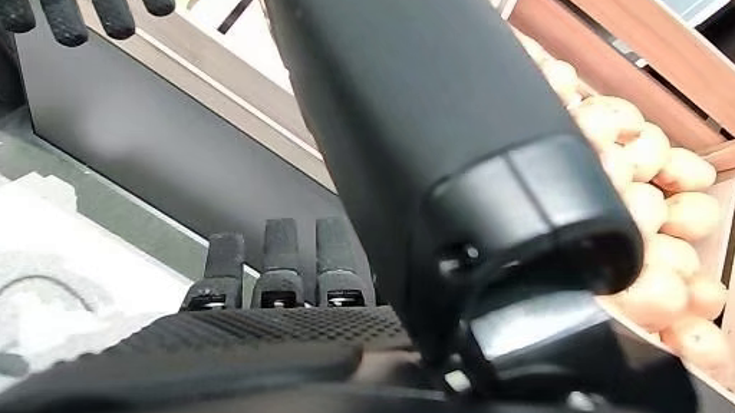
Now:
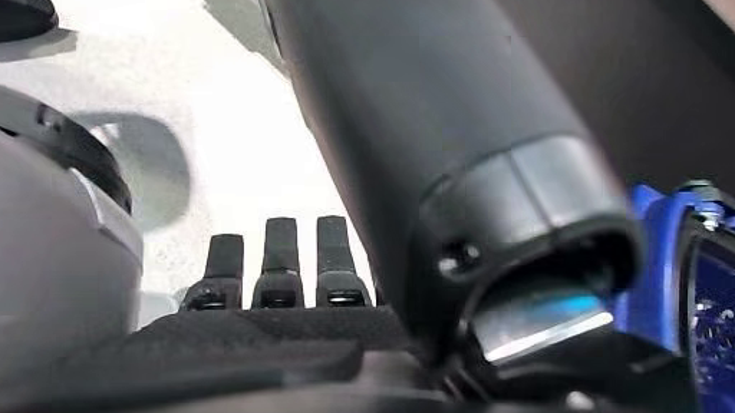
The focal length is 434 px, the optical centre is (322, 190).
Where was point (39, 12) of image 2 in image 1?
out of view
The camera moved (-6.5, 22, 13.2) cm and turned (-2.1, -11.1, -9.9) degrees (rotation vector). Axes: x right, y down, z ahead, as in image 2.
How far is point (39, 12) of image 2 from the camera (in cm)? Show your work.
Match in image 1: out of view, so can't triangulate
Depth by eye ~ 46.2 cm
